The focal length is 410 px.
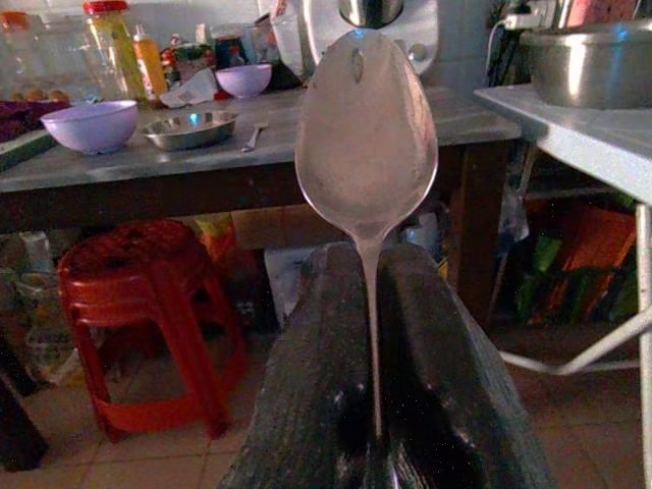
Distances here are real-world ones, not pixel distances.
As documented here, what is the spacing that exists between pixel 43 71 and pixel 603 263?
1508 mm

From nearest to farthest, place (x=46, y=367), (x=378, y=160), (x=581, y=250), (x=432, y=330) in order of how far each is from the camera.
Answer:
(x=432, y=330) < (x=378, y=160) < (x=581, y=250) < (x=46, y=367)

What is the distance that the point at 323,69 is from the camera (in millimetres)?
119

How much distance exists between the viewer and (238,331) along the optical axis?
3.834ft

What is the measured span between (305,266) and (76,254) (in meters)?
0.991

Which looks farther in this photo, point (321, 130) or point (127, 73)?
point (127, 73)

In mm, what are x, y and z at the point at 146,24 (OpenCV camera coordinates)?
(-476, -567, 1091)

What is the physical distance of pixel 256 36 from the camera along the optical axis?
3.557 feet

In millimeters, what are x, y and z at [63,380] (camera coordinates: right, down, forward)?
(-766, 413, 1203)

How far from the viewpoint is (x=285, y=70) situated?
1071mm

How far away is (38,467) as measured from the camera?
3.256 feet

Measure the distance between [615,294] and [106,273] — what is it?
48.91 inches

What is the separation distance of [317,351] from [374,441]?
0.020 m

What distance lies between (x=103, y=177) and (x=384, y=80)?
1.917 ft

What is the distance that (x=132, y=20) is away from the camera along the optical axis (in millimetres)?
1084

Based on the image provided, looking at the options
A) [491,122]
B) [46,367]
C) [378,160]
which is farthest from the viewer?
[46,367]

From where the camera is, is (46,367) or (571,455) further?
(46,367)

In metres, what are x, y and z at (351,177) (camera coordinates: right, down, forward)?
(0.007, -0.017, 0.112)

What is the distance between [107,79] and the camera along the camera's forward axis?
1057 millimetres

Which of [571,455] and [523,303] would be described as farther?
[523,303]

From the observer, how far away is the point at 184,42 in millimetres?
1059

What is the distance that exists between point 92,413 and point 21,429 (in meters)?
0.169

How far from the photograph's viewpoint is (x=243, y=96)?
1.012m
